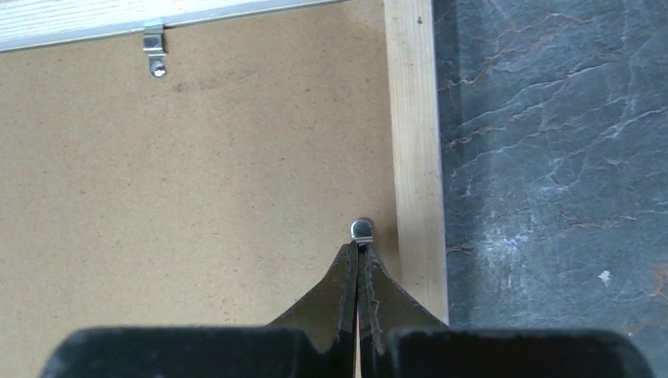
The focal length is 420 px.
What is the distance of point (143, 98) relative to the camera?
17.3cm

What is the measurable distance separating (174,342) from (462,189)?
0.134 m

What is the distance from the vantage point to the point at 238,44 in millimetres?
161

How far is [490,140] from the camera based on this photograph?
0.148 meters

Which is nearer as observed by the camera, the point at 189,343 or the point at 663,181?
the point at 189,343

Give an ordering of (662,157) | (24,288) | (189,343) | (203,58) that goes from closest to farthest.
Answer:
1. (189,343)
2. (662,157)
3. (203,58)
4. (24,288)

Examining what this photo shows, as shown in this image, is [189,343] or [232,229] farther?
[232,229]

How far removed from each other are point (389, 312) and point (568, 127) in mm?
102

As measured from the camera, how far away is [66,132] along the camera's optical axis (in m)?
0.183

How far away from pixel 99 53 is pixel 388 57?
4.56 inches

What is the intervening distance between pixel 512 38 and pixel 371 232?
0.085 meters

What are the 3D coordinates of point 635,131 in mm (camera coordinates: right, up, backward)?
(102, 20, -136)

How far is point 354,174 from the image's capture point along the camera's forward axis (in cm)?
15.7

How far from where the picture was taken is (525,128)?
0.475 ft

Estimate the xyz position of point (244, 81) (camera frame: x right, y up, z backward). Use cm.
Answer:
(-3.3, 4.0, -16.2)

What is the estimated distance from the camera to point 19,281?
19.9cm

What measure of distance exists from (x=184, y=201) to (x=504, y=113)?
0.417 feet

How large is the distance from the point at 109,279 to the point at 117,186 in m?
0.041

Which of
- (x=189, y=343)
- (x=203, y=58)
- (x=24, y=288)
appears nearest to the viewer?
(x=189, y=343)

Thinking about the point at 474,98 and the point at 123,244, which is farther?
the point at 123,244

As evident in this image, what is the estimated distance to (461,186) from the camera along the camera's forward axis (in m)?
0.153

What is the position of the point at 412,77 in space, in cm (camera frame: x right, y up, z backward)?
(2.7, 3.8, -14.5)

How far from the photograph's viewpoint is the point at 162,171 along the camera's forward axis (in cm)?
17.4
